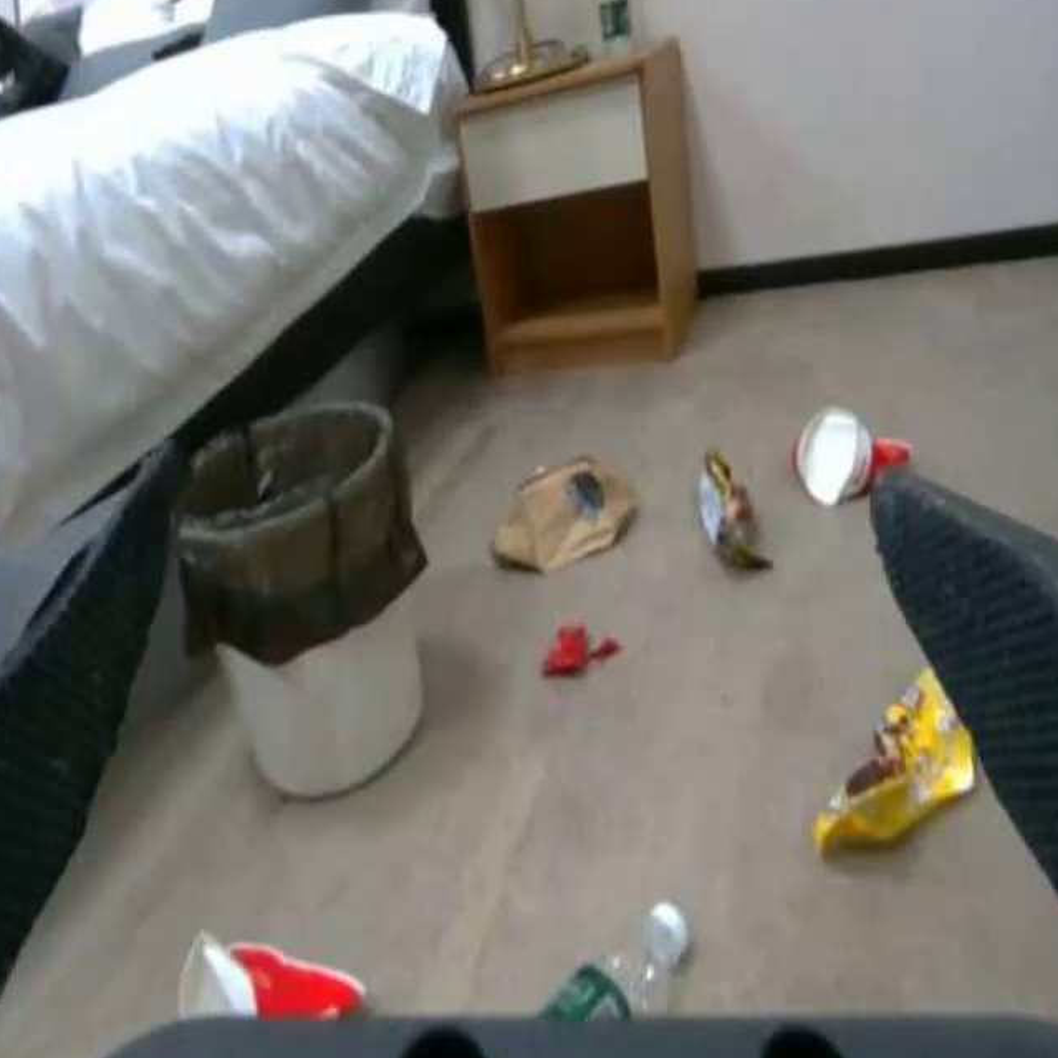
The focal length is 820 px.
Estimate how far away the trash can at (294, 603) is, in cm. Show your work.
Physical size: about 21.6 cm
Edges: (187, 616), (404, 591)
Size in pixels = sqrt((404 - 187)^2 + (616 - 591)^2) = 218 px
Distance = focal length * physical size / size in pixels = 820 * 21.6 / 218 = 81.2 cm
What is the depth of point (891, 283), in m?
1.642
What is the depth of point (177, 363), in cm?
100.7
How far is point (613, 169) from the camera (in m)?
1.492
